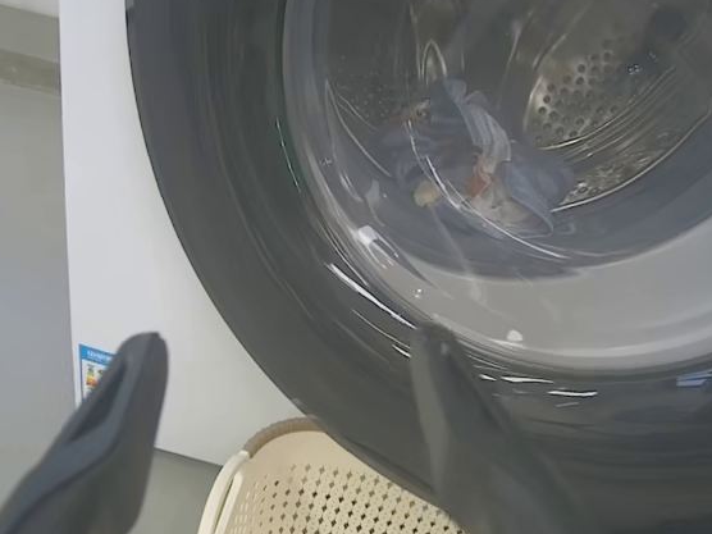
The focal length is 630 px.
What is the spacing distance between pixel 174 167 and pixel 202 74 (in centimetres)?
6.2

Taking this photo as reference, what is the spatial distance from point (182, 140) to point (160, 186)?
0.126 ft

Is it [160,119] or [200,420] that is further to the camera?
[200,420]

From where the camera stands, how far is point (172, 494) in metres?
0.560

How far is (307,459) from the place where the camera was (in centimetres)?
52.1

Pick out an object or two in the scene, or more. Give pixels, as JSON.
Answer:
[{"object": "clothes", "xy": [466, 159]}]

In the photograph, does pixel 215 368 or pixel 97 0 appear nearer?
pixel 97 0

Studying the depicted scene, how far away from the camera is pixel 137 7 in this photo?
33.0cm

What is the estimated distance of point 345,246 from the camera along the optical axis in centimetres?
41.8

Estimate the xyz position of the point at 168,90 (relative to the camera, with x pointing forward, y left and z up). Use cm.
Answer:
(35.4, 10.9, 10.3)

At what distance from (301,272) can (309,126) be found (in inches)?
3.77

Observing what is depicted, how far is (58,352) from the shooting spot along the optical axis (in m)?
0.634

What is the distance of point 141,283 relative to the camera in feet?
1.545

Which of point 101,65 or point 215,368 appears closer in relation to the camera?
point 101,65

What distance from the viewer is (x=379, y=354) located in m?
0.419

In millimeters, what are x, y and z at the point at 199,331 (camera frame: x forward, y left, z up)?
(493, 124, -51)

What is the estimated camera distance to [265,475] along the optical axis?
0.512 meters

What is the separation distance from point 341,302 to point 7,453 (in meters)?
0.346
